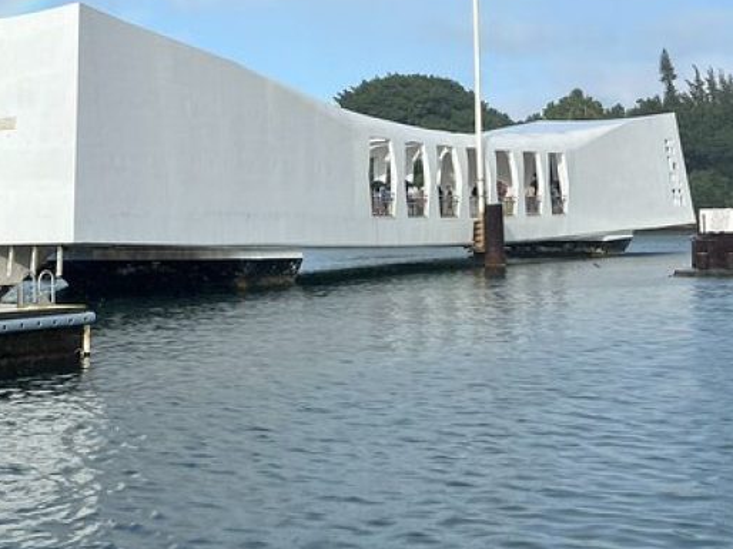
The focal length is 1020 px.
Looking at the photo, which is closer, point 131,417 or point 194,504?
point 194,504

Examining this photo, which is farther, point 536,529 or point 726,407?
point 726,407

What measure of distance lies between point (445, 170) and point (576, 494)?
139 feet

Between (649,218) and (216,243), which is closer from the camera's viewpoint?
(216,243)

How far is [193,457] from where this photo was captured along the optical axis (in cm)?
966

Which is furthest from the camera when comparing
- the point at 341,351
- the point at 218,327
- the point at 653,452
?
the point at 218,327

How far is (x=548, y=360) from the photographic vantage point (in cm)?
1598

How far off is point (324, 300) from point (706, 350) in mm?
13884

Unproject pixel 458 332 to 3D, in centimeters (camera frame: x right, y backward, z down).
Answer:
(182, -2004, 115)

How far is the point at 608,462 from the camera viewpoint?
9228mm

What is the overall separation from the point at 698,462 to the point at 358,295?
71.3ft

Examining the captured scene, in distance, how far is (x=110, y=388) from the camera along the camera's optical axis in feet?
45.5

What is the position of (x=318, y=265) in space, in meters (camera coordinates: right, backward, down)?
(-2.36, -50.21, -0.43)

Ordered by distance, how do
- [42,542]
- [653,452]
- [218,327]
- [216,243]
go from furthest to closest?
[216,243] > [218,327] > [653,452] > [42,542]

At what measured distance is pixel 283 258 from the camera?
35.2 m

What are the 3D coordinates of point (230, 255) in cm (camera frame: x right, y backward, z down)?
(-442, -3304, -61)

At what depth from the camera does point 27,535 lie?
7315mm

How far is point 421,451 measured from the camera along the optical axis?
9.81 meters

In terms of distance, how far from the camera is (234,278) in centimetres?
3412

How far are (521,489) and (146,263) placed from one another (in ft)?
81.9

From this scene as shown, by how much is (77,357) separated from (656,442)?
9638mm

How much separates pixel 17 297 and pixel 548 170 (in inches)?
1469

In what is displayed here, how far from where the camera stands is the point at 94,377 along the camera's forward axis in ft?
49.0
